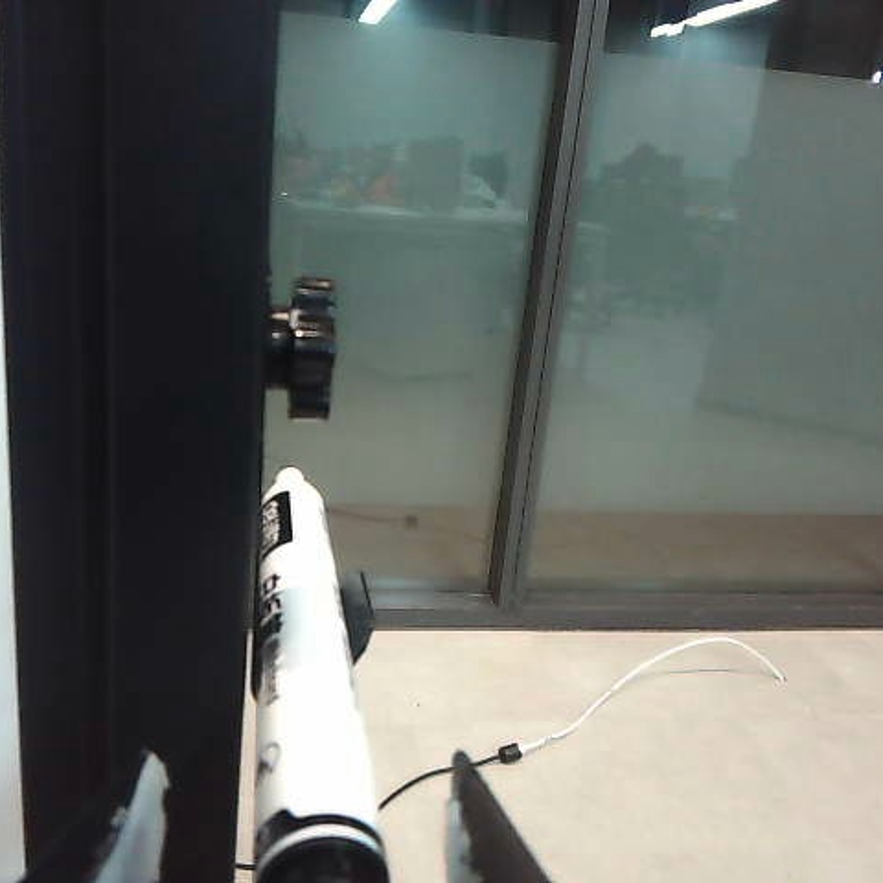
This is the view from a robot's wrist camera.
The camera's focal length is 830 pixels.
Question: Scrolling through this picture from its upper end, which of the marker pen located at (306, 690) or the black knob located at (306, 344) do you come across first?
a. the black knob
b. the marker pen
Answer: a

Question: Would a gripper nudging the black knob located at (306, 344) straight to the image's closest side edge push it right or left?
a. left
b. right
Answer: a

